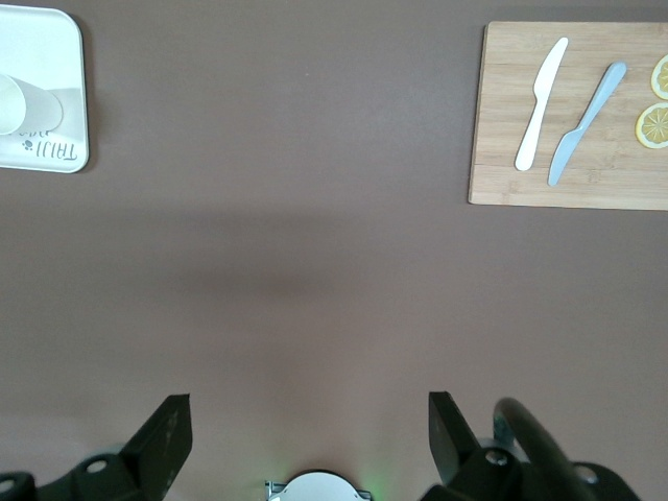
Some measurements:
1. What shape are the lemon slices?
Round, like flat discs
2. In terms of depth, which comes first from the camera: the surface at x=231, y=419 or the tray located at x=63, y=42?
The tray located at x=63, y=42
3. How far into the scene is the surface at x=134, y=98, counting from the camera?
58.0cm
4. How far away from the viewer does the wooden cutting board located at x=569, y=115 sit?
54.8cm
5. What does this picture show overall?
A robot gripper's view of a grey-brown surface with a white cup on a white tray at the upper left and a wooden board holding two knives and lemon slices at the upper right.
6. What's the length of the vector from the tray located at x=63, y=42 to the surface at x=223, y=435?
65.9cm
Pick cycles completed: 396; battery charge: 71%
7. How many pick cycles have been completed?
396 cycles
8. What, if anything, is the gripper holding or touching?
The gripper is not holding or touching anything.
